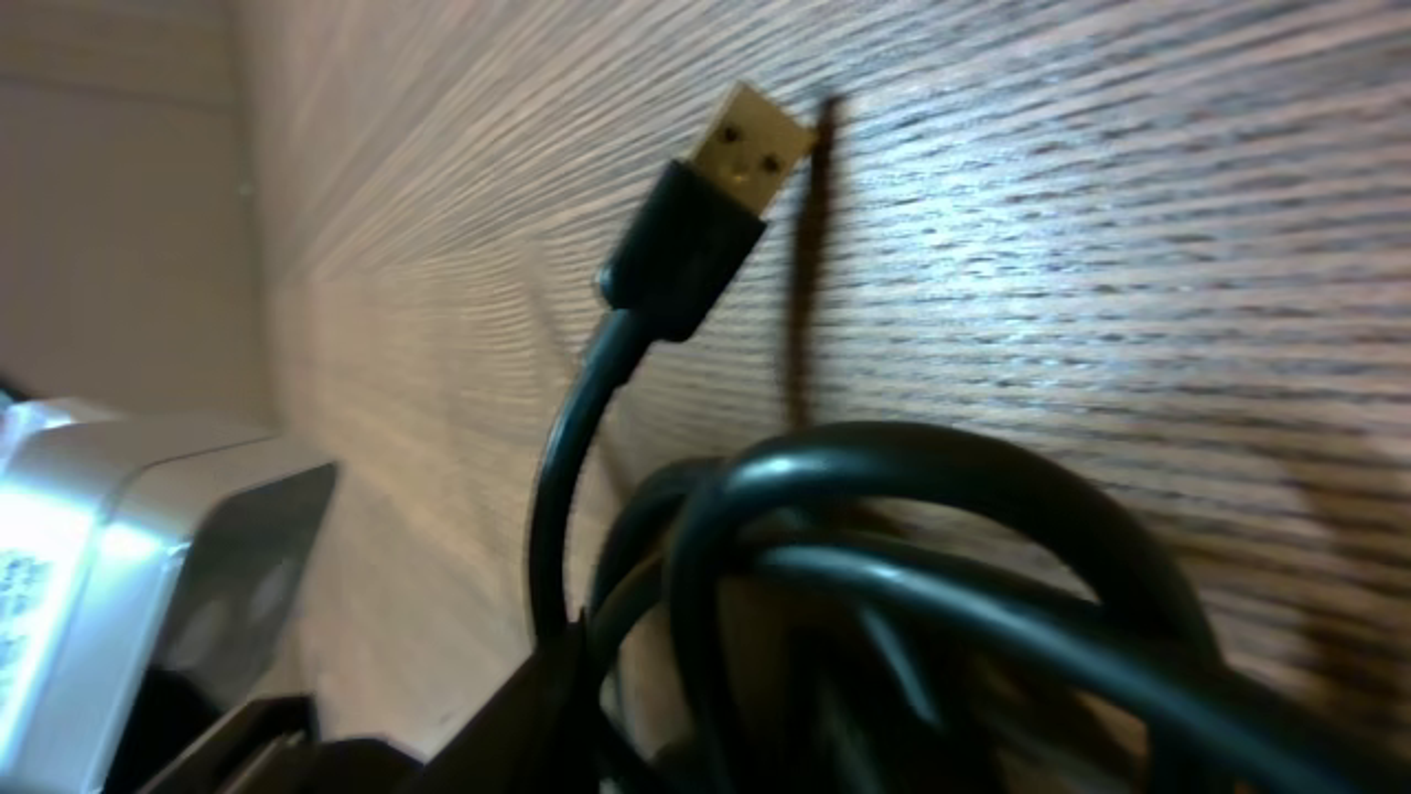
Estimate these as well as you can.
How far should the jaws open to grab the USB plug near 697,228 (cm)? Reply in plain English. Close to 1.4 cm.
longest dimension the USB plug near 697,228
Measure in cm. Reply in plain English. 3.0 cm or so.
